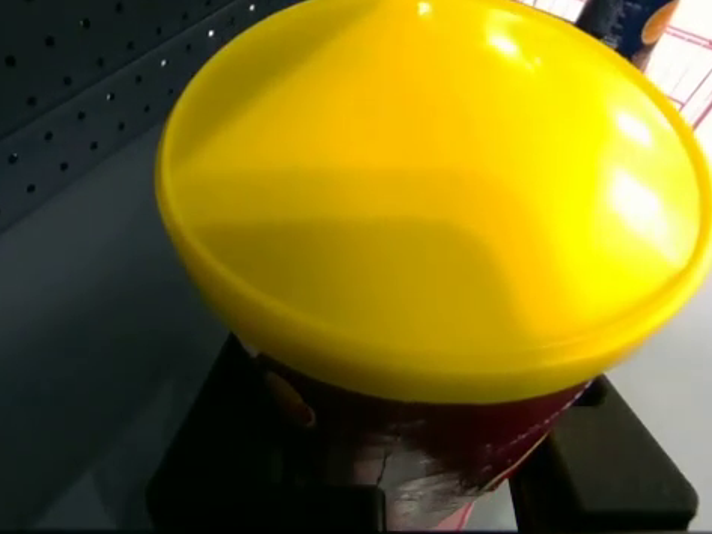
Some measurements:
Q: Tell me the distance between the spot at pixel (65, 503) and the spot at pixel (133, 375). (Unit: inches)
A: Approx. 2.5 inches.
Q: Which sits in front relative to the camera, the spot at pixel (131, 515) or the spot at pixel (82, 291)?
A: The spot at pixel (131, 515).
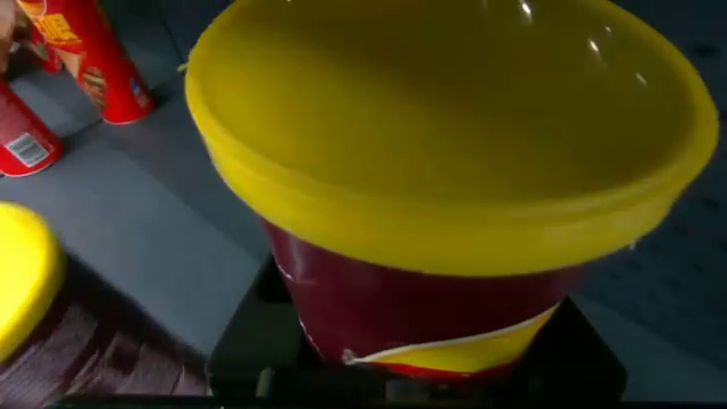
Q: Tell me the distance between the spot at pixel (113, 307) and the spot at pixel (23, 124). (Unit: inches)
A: Approx. 16.1 inches.
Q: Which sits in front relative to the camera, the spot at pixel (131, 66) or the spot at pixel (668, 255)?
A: The spot at pixel (668, 255).
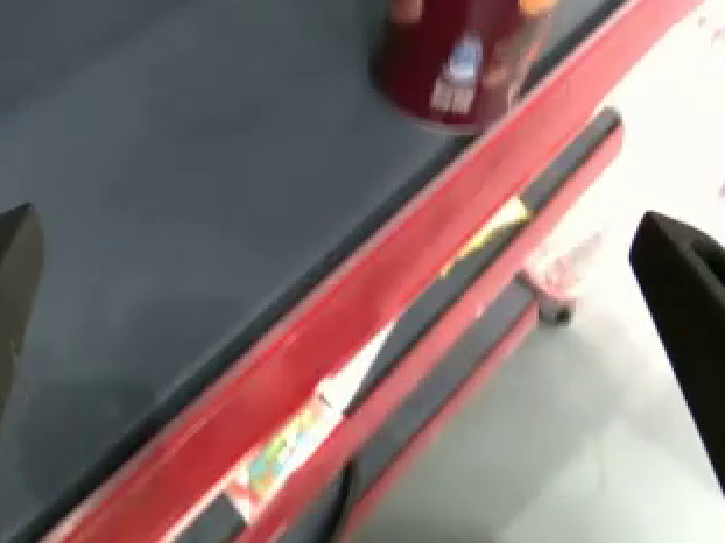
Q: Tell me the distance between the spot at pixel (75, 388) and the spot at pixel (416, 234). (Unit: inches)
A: Approx. 5.7 inches.
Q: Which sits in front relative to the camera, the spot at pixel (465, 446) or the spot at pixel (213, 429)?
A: The spot at pixel (213, 429).
